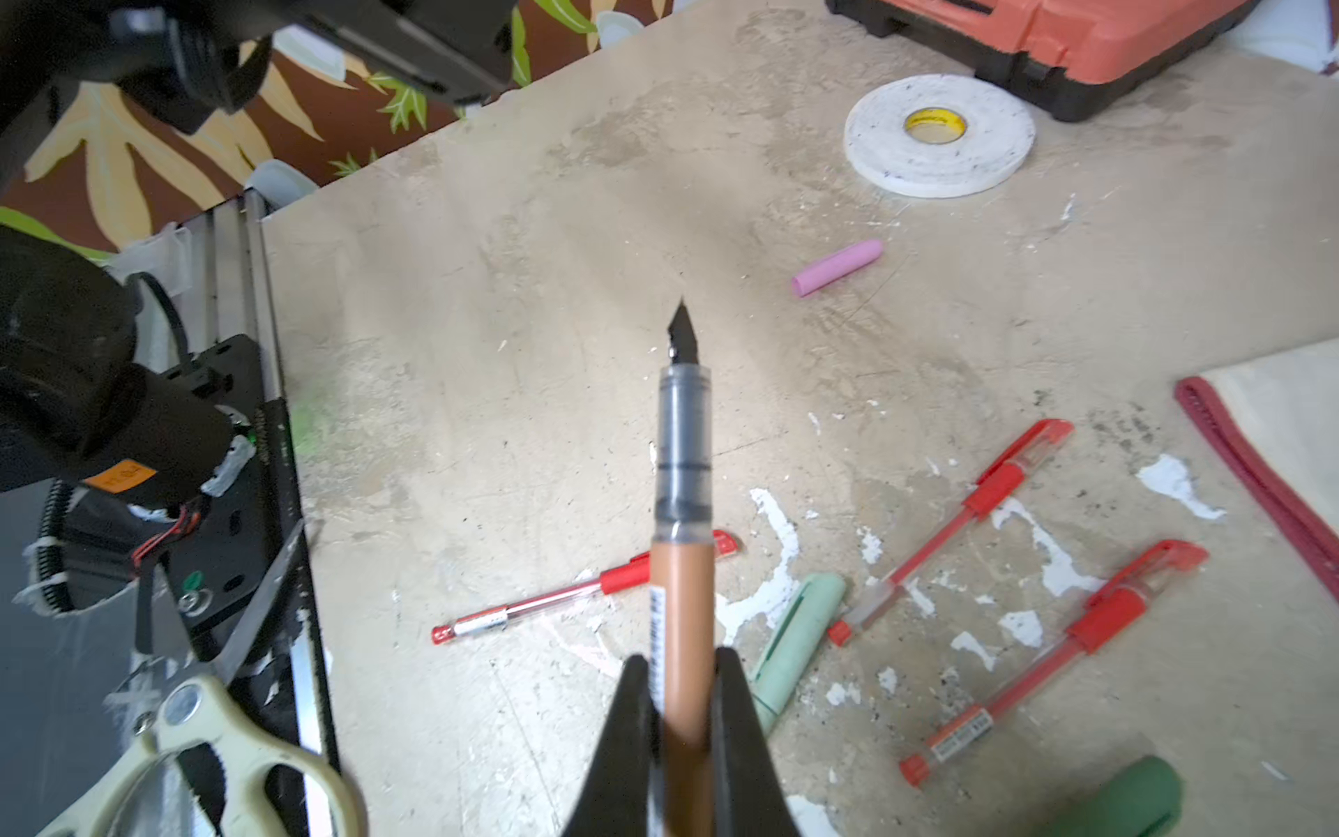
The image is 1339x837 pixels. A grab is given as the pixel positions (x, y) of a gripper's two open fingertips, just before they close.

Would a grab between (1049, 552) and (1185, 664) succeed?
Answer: Yes

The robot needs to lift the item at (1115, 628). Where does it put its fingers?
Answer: [[1043, 606], [1100, 678]]

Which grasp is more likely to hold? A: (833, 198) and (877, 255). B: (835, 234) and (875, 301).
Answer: B

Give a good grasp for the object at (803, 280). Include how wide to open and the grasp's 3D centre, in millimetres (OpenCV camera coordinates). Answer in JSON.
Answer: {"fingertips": [[819, 255], [853, 291]], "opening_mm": 35, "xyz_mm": [104, -82, 291]}

